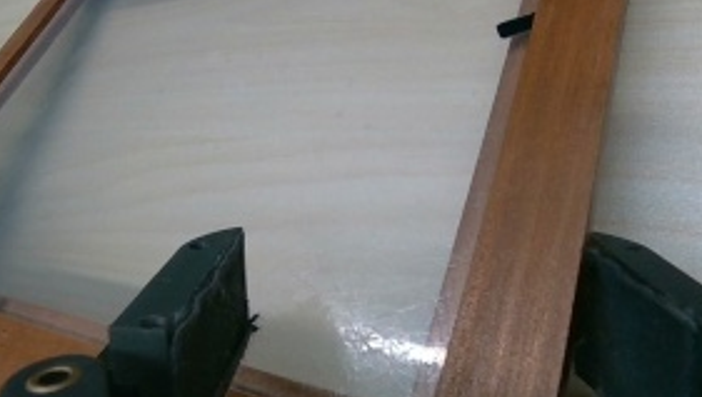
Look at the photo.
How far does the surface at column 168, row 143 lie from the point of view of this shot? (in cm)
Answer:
21.0
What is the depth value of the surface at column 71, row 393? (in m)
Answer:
0.060
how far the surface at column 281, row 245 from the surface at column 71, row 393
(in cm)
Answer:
10.6
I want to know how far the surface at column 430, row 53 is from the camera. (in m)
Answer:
0.170
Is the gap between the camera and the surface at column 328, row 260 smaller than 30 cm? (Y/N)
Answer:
Y
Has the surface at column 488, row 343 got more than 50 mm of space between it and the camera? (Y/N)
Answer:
Y
